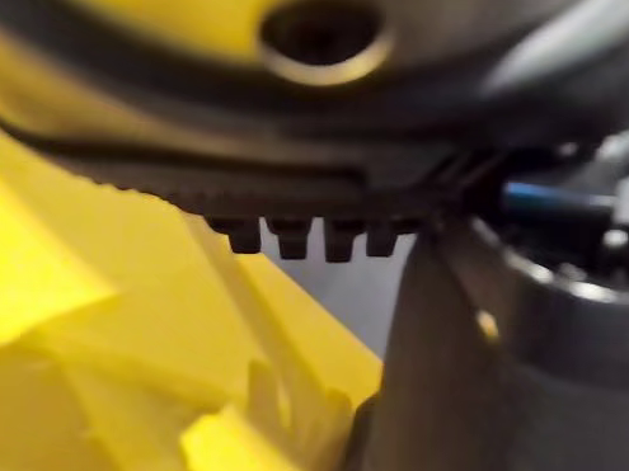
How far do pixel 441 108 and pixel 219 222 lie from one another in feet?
0.20

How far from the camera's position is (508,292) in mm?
48

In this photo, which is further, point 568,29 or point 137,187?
point 137,187

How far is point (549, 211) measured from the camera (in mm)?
51

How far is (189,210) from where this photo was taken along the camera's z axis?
0.265ft

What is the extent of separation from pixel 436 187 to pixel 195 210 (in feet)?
0.16

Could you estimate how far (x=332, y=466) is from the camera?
0.17 meters

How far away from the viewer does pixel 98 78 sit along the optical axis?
4.7 centimetres

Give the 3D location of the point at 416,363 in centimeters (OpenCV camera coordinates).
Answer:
(1.9, 2.4, 6.9)

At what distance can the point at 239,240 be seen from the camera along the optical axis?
0.345ft

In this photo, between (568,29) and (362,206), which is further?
(362,206)

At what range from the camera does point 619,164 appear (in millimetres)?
53

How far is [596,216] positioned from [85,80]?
0.07 m

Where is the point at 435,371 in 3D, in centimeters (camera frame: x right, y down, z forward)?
(2.0, 2.3, 6.2)

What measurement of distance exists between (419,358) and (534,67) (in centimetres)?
4.8

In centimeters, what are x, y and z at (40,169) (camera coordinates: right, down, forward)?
(-16.0, -3.8, 22.9)

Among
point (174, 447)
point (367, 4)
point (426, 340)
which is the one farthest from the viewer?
point (174, 447)

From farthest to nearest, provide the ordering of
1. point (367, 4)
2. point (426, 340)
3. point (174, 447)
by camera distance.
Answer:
point (174, 447) → point (426, 340) → point (367, 4)

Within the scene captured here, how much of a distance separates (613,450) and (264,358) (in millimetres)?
190

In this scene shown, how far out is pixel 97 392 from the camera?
0.492 feet

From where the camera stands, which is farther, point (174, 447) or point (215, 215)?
point (174, 447)

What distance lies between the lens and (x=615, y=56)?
0.04 m

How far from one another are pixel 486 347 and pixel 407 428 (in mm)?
31
